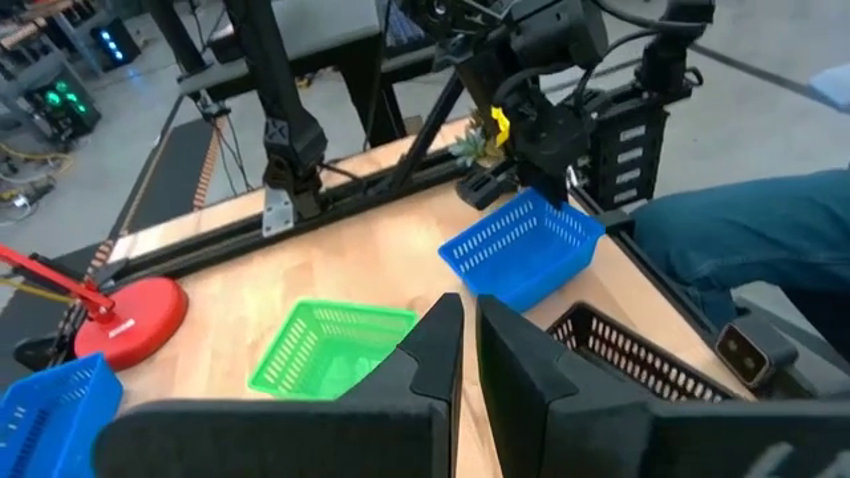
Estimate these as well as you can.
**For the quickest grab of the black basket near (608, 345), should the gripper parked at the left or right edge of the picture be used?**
right

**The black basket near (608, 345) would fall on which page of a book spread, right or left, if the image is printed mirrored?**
left

